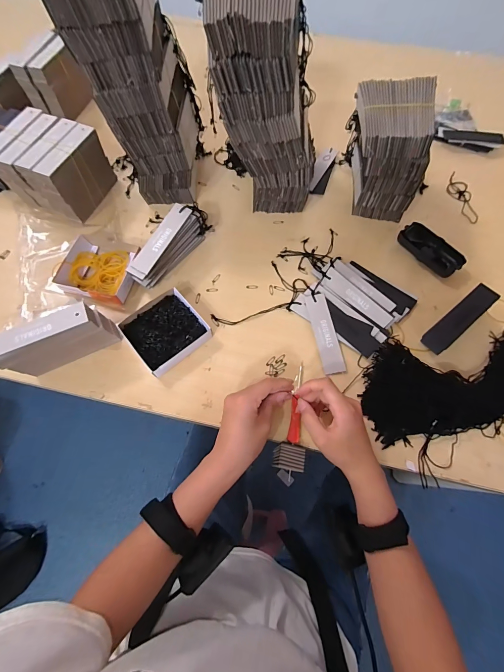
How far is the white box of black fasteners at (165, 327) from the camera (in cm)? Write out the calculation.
Endpoints: (136, 353), (194, 309)
Physical size ≈ 10.9 cm
Apparent size = √((194 - 136)² + (353 - 309)²) = 73 px
Focal length ≈ 300 px
Distance = focal length · physical size / apparent size = 300 · 10.9 / 73 = 44.8 cm
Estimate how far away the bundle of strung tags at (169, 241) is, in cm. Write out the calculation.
Endpoints: (199, 208), (140, 285)
Physical size ≈ 15.8 cm
Apparent size = √((199 - 140)² + (285 - 208)²) = 97 px
Distance = focal length · physical size / apparent size = 300 · 15.8 / 97 = 48.9 cm
